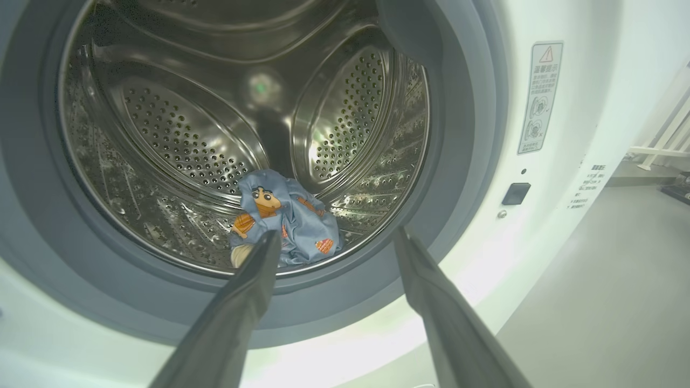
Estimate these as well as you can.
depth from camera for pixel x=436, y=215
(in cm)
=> 23.9cm.
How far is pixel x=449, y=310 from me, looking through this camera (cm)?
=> 6.4cm.
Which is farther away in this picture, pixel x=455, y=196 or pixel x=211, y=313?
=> Pixel x=455, y=196.
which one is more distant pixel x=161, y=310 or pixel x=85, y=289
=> Pixel x=161, y=310.
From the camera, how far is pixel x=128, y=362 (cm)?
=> 21.2cm.
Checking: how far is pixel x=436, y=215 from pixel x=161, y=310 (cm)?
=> 24.1cm.
